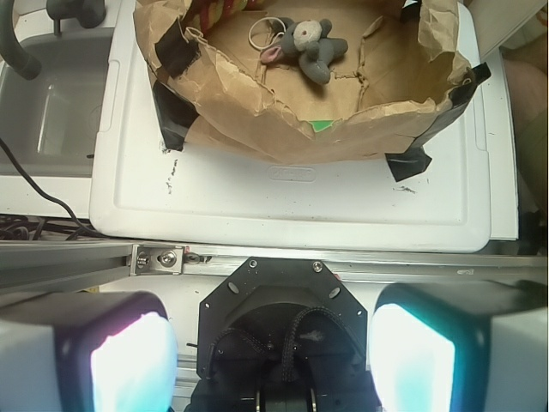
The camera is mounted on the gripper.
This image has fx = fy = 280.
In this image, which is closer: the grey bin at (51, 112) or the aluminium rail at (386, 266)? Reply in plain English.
The aluminium rail, by the look of it.
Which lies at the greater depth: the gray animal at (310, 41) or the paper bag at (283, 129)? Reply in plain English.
The gray animal, by depth.
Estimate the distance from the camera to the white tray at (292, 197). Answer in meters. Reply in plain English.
I'd say 0.281 metres.
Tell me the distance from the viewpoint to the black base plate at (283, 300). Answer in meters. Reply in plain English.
About 0.195 metres.
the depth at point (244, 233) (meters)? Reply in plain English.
Estimated at 0.276 metres.
